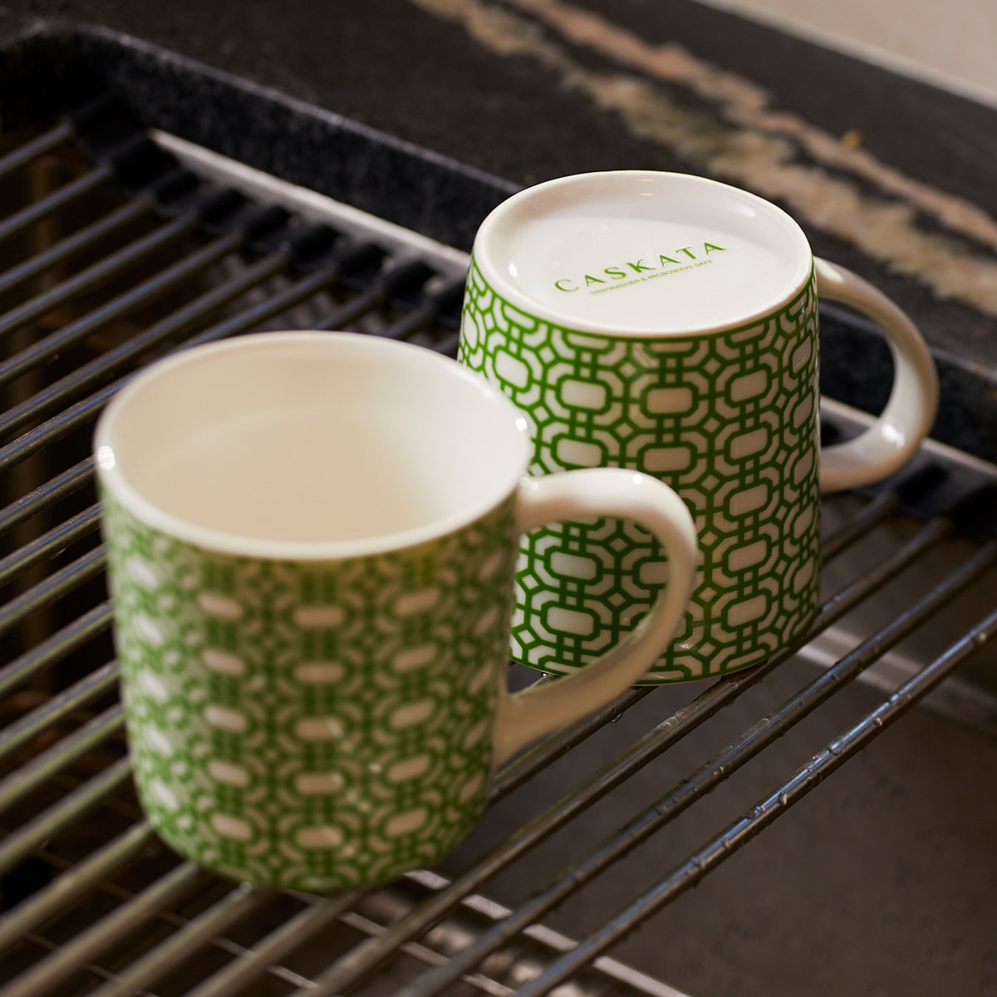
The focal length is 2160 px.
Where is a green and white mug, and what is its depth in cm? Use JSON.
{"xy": [334, 601], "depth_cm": 41.4}
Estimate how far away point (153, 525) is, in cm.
41.5
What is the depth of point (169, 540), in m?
0.415
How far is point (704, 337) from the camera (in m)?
0.474
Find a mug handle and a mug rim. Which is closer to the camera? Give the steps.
Mug handle: at (636, 643), depth ≈ 48.1 cm
Mug rim: at (305, 548), depth ≈ 41.1 cm
Compare the depths: 41.1 < 48.1
Closer to the camera: mug rim
